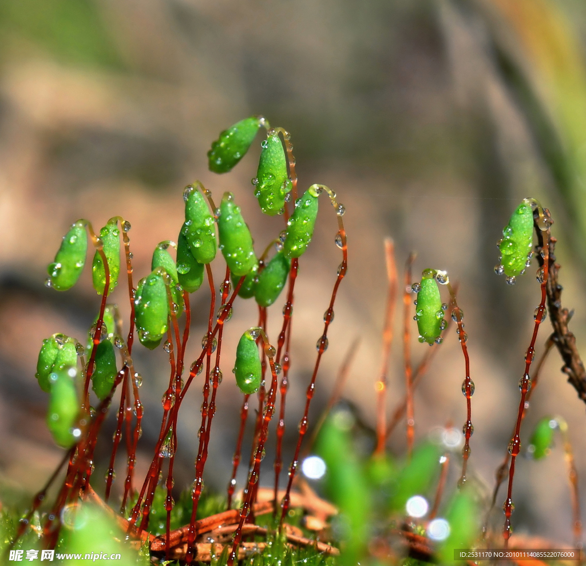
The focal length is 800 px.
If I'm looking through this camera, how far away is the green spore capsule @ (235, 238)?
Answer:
31 mm
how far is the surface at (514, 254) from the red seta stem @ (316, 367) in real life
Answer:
10 mm
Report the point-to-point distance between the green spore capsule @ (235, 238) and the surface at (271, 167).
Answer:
4 mm
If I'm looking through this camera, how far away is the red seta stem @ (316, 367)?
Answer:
35 mm
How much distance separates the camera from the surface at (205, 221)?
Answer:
32 mm
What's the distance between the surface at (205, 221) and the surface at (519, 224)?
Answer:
13 mm
